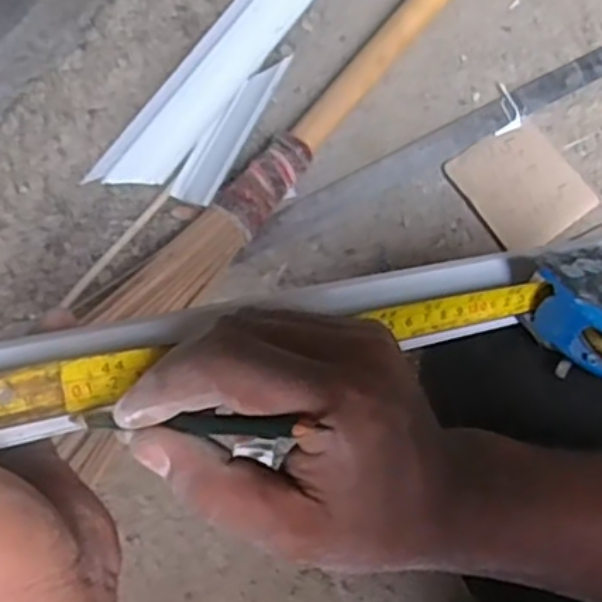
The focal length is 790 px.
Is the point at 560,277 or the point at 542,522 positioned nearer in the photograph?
the point at 542,522

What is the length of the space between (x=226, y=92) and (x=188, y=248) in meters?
0.175

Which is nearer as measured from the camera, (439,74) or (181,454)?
(181,454)

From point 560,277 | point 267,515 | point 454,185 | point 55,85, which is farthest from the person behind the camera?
point 454,185

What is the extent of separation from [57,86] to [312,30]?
0.274m

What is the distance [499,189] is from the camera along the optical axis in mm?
759

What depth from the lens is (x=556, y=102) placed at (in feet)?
2.547

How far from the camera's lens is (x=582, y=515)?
12.61 inches

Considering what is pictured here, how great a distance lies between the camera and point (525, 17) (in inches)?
31.51

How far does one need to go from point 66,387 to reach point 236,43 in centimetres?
55.6

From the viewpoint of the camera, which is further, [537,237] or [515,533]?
[537,237]

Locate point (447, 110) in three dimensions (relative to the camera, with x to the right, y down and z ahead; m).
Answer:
(0.150, -0.194, 0.789)

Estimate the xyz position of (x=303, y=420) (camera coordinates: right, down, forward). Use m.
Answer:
(0.002, 0.040, 0.271)

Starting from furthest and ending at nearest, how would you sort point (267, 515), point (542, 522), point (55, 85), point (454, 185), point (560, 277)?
1. point (454, 185)
2. point (55, 85)
3. point (560, 277)
4. point (542, 522)
5. point (267, 515)

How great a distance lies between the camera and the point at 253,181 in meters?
0.747

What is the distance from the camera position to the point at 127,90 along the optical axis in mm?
760

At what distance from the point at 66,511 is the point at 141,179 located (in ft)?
1.680

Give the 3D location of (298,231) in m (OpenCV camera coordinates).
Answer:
(-0.001, -0.069, 0.783)

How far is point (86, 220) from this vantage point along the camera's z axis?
800mm

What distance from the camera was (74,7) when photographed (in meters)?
0.630

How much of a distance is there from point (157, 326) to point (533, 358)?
20.4cm

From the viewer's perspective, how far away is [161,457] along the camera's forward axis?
0.954 feet

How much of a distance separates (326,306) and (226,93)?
459 millimetres
